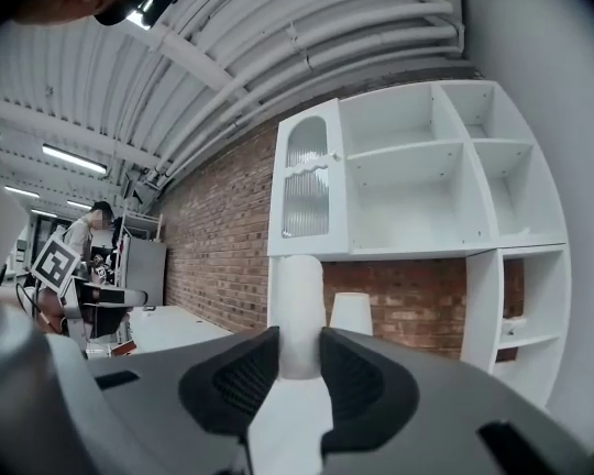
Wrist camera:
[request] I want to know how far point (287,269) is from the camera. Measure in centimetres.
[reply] about 12.1 centimetres
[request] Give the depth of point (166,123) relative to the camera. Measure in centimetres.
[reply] about 160.0 centimetres
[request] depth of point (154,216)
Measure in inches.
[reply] about 116.7 inches
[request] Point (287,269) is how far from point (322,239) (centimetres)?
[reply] about 38.6 centimetres
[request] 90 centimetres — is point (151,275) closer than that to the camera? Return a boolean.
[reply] false
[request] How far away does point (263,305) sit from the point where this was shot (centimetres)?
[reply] about 97.3 centimetres
